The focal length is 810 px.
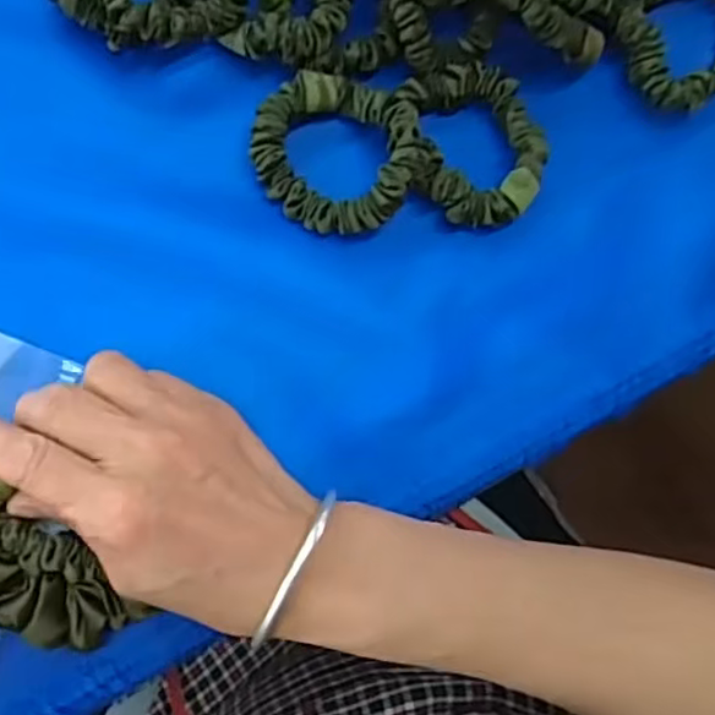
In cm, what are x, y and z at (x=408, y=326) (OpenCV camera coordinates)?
(2.0, -1.2, 34.7)

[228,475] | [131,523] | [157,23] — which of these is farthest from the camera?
[157,23]

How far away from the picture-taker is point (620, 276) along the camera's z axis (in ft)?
1.211

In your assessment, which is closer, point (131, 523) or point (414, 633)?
point (131, 523)

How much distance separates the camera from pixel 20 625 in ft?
0.910

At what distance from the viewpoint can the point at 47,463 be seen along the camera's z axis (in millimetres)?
256

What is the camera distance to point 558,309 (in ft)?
1.189

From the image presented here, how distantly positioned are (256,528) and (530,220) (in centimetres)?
18.6

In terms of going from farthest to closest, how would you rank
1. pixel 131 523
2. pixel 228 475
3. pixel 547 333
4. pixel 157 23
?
1. pixel 547 333
2. pixel 157 23
3. pixel 228 475
4. pixel 131 523

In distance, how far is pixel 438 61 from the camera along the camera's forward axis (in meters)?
0.361

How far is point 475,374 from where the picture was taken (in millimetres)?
349

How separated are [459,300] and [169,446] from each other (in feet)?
0.488

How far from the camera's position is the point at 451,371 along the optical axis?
0.347 meters

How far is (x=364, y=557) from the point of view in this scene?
27.8 cm

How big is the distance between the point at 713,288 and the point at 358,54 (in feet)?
0.589

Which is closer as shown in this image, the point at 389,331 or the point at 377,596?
the point at 377,596

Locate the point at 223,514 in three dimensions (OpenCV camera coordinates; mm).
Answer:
(-44, 52, 262)

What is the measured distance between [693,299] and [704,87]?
8.8cm

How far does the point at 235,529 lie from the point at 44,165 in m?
0.183

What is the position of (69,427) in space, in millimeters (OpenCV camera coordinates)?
(-98, 24, 266)

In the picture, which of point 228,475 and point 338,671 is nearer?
point 228,475

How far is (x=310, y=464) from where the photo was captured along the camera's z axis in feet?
1.084

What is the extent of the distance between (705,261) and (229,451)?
0.741ft
